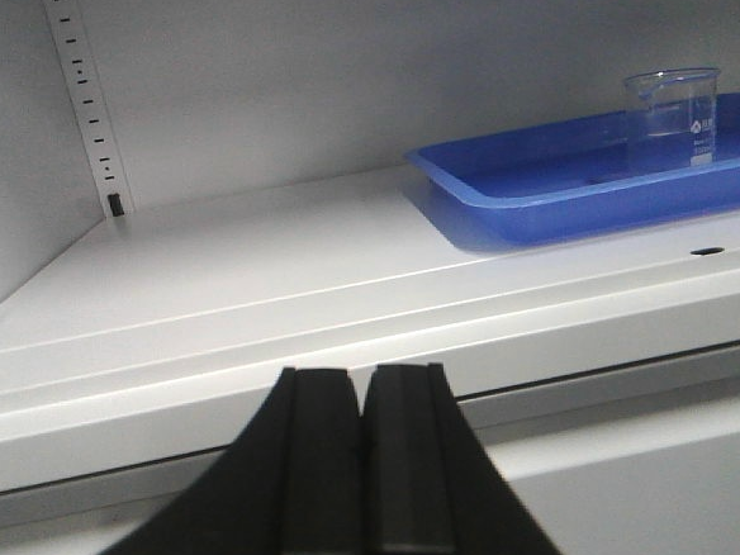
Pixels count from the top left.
- How far from the camera would you say the surface at (474, 148) is (inches)? Number only.
= 22.0
- Estimate depth: the surface at (223, 478). Measure in inches. Number only.
= 3.2
- From this vantage point, how far off is the surface at (484, 69) (inches)? Number only.
= 26.0
- Which sits closer to the camera, the surface at (61, 340) or the surface at (318, 544), in this frame?
= surface at (318, 544)
- Q: distance between the surface at (223, 478) and the surface at (474, 148) (inches)? Number only.
= 20.1
